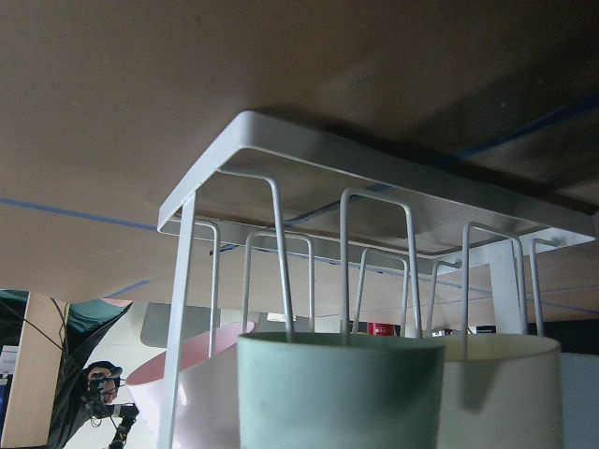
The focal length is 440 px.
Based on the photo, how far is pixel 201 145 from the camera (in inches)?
7.14

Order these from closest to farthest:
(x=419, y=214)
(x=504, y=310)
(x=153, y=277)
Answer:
1. (x=419, y=214)
2. (x=504, y=310)
3. (x=153, y=277)

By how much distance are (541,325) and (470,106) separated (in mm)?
161

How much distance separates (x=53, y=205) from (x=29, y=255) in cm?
16.2

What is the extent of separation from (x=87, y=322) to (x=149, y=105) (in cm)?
149.6

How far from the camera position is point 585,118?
0.156m

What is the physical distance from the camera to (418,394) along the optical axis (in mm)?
128

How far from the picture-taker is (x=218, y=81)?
0.140 meters

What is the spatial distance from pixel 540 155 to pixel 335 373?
132 mm

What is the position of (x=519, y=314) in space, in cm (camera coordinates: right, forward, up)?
(14.5, 28.8, -5.8)

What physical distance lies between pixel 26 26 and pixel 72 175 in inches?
4.22

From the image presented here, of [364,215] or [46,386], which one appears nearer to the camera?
[364,215]

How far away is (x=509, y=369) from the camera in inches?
6.43

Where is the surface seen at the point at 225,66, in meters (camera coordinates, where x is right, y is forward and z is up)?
(-0.023, 0.133, 0.049)

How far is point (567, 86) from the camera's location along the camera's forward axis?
0.139 metres

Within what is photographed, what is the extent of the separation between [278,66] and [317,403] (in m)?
0.100

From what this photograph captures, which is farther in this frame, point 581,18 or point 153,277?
point 153,277

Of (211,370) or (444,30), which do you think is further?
(211,370)

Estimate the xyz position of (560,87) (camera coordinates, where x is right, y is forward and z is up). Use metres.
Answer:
(0.084, 0.139, 0.045)

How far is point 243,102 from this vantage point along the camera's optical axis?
15.1 centimetres

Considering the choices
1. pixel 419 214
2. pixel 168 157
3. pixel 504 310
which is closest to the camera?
pixel 168 157

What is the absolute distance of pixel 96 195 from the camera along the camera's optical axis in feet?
0.794

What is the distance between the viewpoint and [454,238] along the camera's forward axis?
31.1cm
